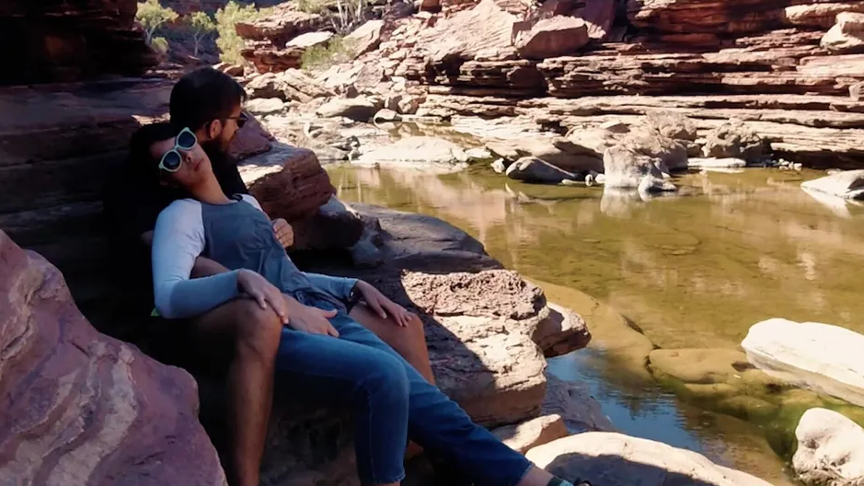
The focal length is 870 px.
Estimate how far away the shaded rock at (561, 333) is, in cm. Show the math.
Edges: (532, 336), (591, 336)
True size ≈ 31.6 cm
Apparent size = 591 - 532 = 59 px
Depth = focal length × true size / apparent size = 870 × 31.6 / 59 = 466.0 cm
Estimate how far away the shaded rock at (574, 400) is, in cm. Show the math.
Edges: (546, 385), (617, 431)
True size ≈ 40.9 cm
Apparent size = √((617 - 546)² + (431 - 385)²) = 85 px
Depth = focal length × true size / apparent size = 870 × 40.9 / 85 = 418.6 cm
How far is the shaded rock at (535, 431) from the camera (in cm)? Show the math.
Edges: (503, 442), (566, 425)
True size ≈ 24.8 cm
Apparent size = √((566 - 503)² + (442 - 425)²) = 65 px
Depth = focal length × true size / apparent size = 870 × 24.8 / 65 = 331.9 cm
